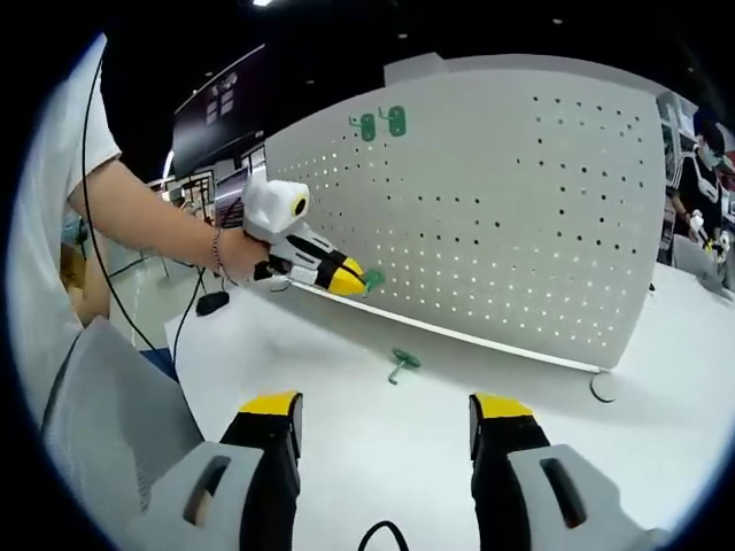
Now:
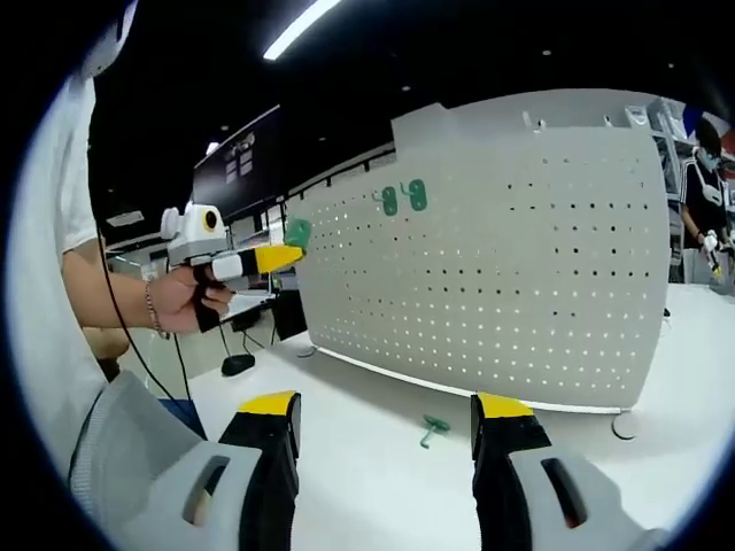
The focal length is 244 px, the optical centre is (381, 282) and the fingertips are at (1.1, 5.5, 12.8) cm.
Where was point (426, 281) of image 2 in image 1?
[404, 220]
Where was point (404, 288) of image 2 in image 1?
[381, 224]
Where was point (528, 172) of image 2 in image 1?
[520, 120]
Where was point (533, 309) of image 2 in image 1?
[513, 261]
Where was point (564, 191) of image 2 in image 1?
[556, 148]
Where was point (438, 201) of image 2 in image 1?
[418, 129]
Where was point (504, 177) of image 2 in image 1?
[492, 119]
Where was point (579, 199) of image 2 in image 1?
[571, 160]
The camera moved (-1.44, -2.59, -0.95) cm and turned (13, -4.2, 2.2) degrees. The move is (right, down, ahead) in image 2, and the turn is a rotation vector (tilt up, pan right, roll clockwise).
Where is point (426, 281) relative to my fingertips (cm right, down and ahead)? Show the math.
Match in image 1: (404, 220)
Lens distortion: too large to triangulate
Depth ≈ 35.7 cm
Right of the camera = (x - centre x) · depth / focal length = (426 - 381) · 35.7 / 244 = 6.6 cm
Down from the camera = (y - centre y) · depth / focal length = (281 - 282) · 35.7 / 244 = -0.1 cm
From the fingertips = (right, down, depth) - fingertips = (6.6, -0.1, 35.7) - (1.1, 5.5, 12.8) = (5.5, -5.6, 22.9) cm
Is that point where the fingertips would close? no
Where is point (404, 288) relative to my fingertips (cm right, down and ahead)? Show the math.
Match in image 1: (381, 224)
Lens distortion: too large to triangulate
Depth ≈ 38.5 cm
Right of the camera = (x - centre x) · depth / focal length = (404 - 381) · 38.5 / 244 = 3.6 cm
Down from the camera = (y - centre y) · depth / focal length = (288 - 282) · 38.5 / 244 = 0.9 cm
From the fingertips = (right, down, depth) - fingertips = (3.6, 0.9, 38.5) - (1.1, 5.5, 12.8) = (2.5, -4.6, 25.7) cm
Is that point where the fingertips would close? no
